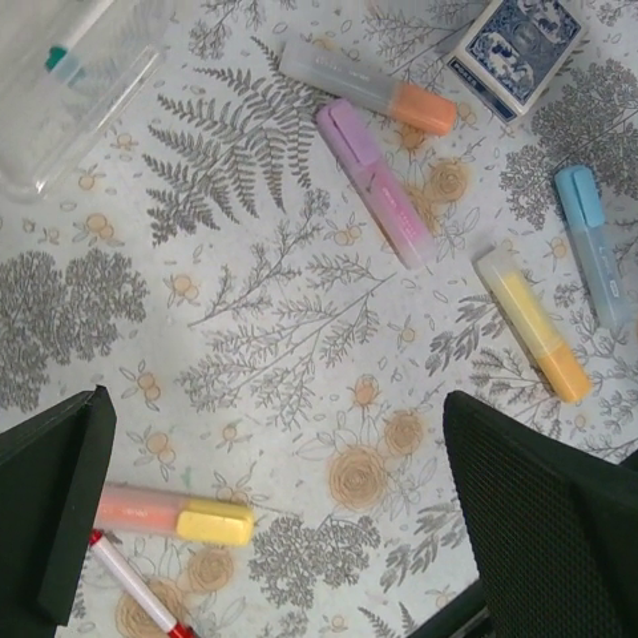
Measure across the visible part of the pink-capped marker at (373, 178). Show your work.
True size ≈ 11.7 cm
Edges: (327, 104), (426, 261)
Size in pixels = √((426 − 327)² + (261 − 104)²) = 186 px
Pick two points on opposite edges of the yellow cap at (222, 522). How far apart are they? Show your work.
True size ≈ 4.3 cm
Edges: (179, 517), (252, 527)
Size in pixels = √((252 − 179)² + (527 − 517)²) = 74 px
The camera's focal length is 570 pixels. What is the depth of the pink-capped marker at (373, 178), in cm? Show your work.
Distance from the camera = focal length × true size ÷ size in pixels = 570 × 11.7 ÷ 186 = 35.9 cm
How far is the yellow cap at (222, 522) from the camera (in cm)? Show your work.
Distance from the camera = focal length × true size ÷ size in pixels = 570 × 4.3 ÷ 74 = 33.1 cm
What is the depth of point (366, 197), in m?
0.364
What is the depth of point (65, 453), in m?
0.116
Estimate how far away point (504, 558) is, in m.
0.107
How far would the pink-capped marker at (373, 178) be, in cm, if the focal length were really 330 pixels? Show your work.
Distance from the camera = focal length × true size ÷ size in pixels = 330 × 11.7 ÷ 186 = 20.8 cm
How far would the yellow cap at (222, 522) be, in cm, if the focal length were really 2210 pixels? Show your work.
Distance from the camera = focal length × true size ÷ size in pixels = 2210 × 4.3 ÷ 74 = 128.4 cm
